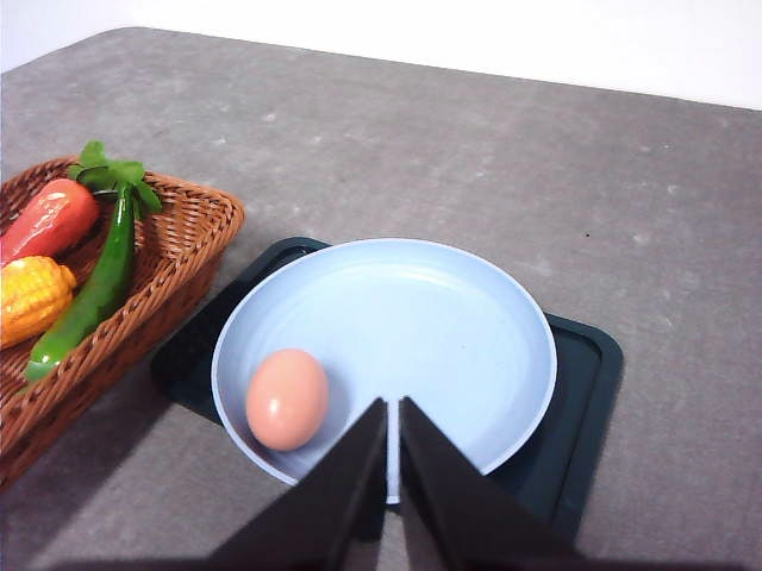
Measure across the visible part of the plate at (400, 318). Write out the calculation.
Physical size ≈ 19.3 cm
Opposite edges: (219, 337), (550, 397)
Size in pixels = √((550 − 219)² + (397 − 337)²) = 336 px
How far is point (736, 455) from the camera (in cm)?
29.3
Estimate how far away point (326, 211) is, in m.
0.474
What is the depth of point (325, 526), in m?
0.072
